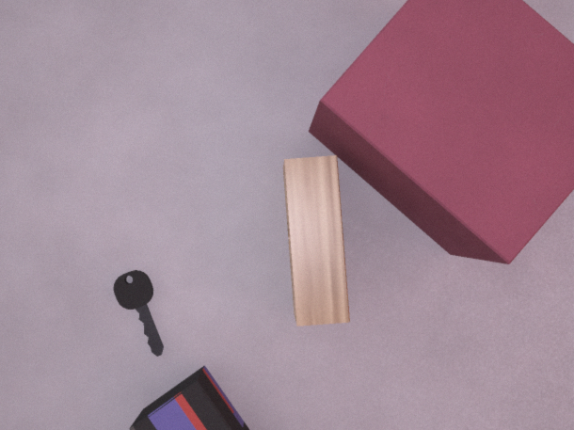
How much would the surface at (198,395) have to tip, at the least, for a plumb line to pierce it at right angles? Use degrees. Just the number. 1
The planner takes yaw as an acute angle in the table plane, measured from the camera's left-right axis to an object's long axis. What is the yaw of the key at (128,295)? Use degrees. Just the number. 68
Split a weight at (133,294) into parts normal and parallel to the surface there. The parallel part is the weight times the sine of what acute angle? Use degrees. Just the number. 0
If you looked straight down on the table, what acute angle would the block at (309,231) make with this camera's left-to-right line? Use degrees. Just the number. 86
